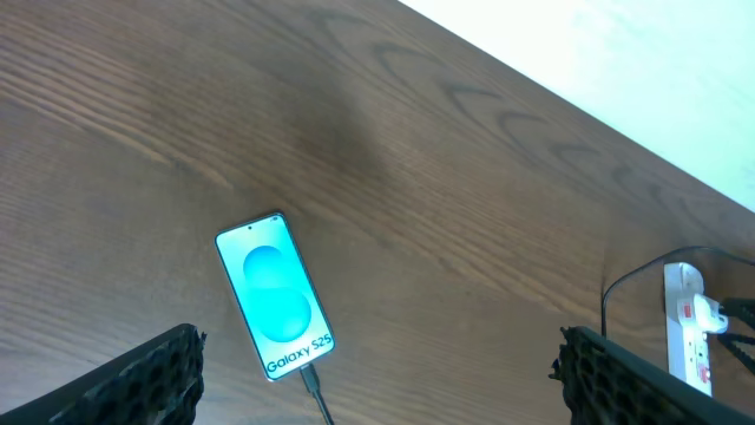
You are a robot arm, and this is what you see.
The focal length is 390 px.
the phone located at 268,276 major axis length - 0.14 metres.
